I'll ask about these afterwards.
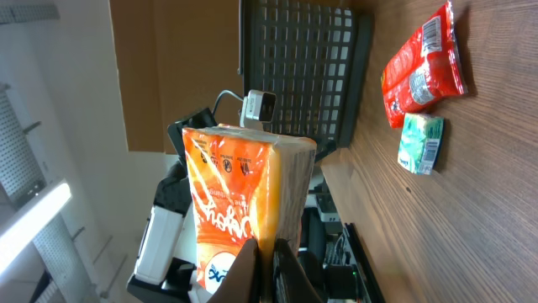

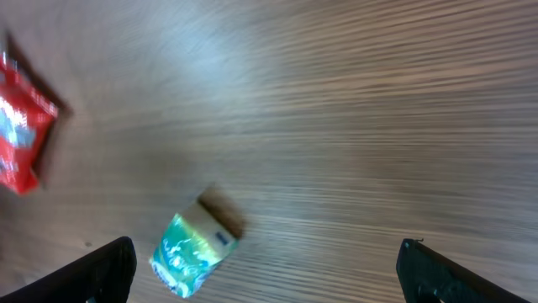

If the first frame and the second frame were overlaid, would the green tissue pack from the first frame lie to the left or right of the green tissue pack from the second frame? right
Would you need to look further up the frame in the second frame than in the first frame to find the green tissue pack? no
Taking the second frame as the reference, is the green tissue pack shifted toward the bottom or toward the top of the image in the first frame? toward the top
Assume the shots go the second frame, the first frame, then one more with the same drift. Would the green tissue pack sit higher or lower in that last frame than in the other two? higher
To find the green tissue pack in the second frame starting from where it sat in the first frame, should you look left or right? left
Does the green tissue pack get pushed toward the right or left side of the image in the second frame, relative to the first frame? left
